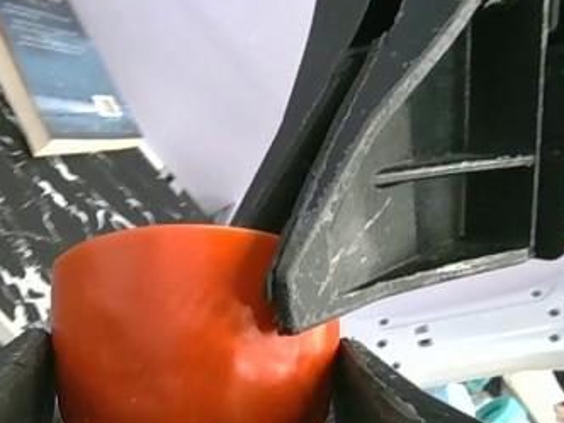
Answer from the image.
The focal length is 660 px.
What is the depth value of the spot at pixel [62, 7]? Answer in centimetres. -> ~66.4 centimetres.
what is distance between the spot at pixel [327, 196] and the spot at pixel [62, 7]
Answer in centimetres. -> ~62.2 centimetres.
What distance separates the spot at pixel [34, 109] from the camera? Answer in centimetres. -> ~54.2 centimetres.
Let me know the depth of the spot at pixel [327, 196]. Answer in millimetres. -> ~124 millimetres.
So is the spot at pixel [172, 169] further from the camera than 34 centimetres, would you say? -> Yep.
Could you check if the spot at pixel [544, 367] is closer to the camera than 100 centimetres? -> Yep.
